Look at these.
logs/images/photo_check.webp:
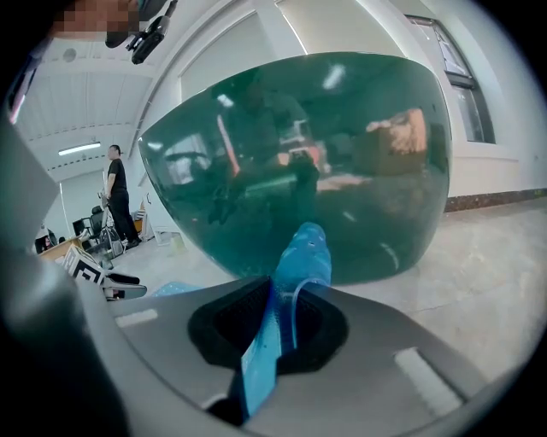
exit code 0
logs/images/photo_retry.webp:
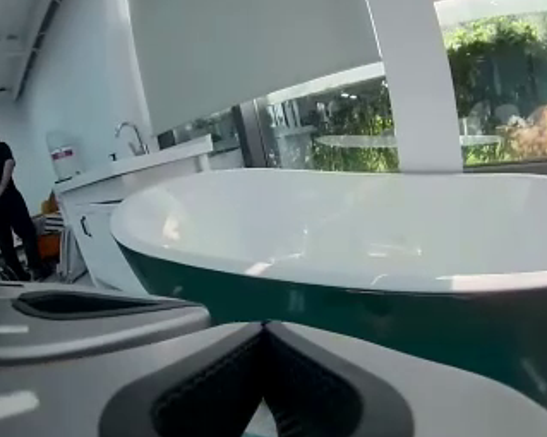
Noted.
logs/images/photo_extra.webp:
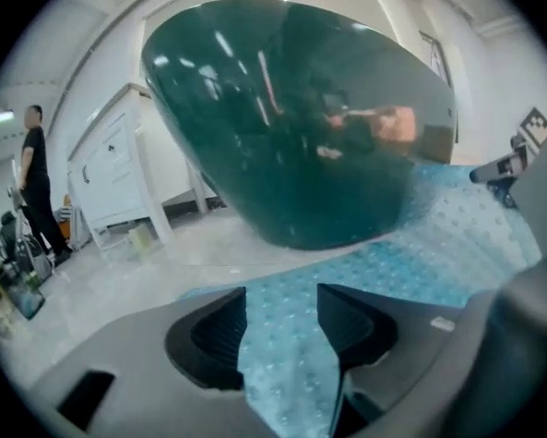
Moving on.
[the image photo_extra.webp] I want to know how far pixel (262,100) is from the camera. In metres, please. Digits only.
0.183
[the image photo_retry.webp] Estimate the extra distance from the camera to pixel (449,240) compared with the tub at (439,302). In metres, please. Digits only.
0.447
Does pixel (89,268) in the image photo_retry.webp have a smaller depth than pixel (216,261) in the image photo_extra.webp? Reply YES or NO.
NO
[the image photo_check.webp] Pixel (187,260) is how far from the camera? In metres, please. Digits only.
0.718
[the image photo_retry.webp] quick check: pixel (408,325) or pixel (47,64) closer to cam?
pixel (408,325)
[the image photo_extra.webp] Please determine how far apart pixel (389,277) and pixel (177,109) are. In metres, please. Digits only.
0.581
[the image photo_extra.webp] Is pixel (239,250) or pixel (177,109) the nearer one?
pixel (177,109)
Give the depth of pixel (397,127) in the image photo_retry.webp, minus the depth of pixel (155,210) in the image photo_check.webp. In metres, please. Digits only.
-0.230
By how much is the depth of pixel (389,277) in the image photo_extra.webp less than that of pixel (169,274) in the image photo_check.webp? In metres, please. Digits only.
0.321
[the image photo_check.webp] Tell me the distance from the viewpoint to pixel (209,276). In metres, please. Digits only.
0.516
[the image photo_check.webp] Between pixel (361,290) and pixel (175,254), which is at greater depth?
pixel (175,254)
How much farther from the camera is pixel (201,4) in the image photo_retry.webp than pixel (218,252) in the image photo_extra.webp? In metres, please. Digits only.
0.643
